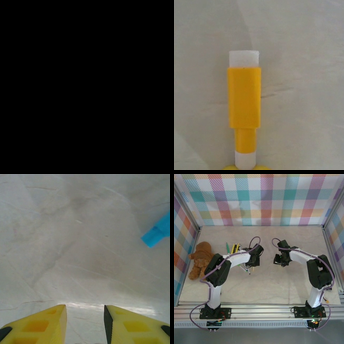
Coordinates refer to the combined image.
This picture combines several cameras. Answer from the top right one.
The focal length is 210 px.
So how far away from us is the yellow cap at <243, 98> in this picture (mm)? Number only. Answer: 78
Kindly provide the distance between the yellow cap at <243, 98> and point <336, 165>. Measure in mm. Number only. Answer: 56
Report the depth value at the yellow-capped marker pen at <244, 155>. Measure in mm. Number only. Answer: 82
